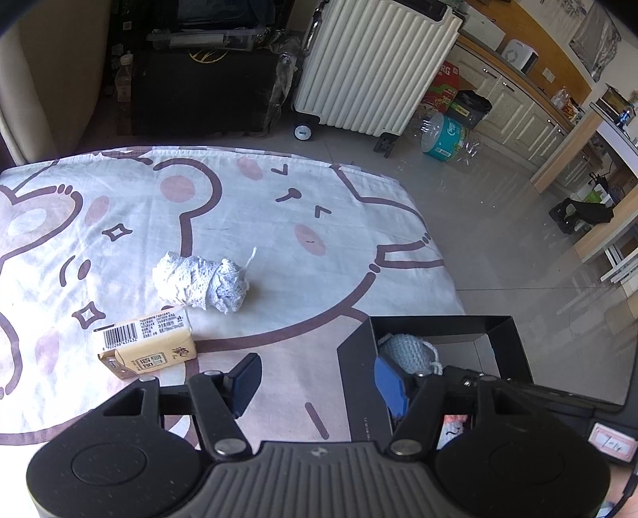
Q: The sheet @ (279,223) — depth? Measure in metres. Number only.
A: 0.342
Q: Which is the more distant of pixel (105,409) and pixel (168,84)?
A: pixel (168,84)
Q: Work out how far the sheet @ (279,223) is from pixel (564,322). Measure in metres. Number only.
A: 1.042
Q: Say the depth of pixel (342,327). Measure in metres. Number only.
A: 0.293
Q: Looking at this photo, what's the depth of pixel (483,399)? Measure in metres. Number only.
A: 0.077
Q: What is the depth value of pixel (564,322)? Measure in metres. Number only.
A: 0.784
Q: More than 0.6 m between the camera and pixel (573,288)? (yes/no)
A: Yes.
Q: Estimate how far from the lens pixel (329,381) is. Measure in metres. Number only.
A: 0.259
